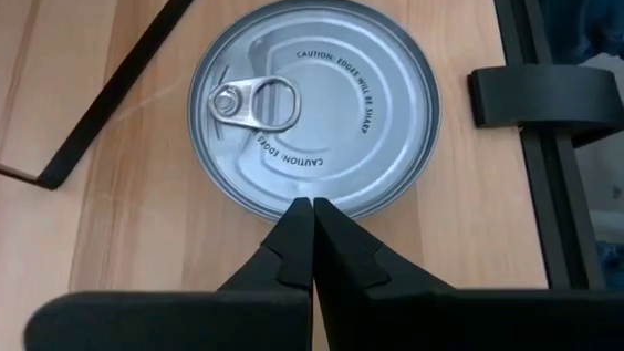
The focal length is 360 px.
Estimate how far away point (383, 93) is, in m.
0.136
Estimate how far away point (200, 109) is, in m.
0.141
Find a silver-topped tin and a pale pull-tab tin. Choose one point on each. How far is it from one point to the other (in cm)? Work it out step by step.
Silver-topped tin: at (334, 142), depth ≈ 13.5 cm
Pale pull-tab tin: at (231, 100), depth ≈ 13.9 cm
Offset in the image plane ≈ 4.3 cm
Depth offset = 13.9 - 13.5 = 0.4 cm
Straight-line distance = √(offset in the image plane² + depth offset²) = √(4.3² + 0.4²) = 4.3 cm
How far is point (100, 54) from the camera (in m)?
0.178
